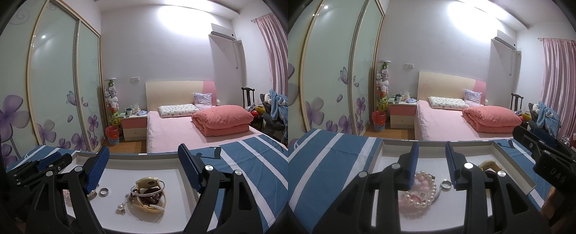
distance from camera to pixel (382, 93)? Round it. I'd say 1.8 meters.
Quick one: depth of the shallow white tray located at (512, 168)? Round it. Around 0.2 meters.
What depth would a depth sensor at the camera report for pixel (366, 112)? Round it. 1.7 meters from the camera.
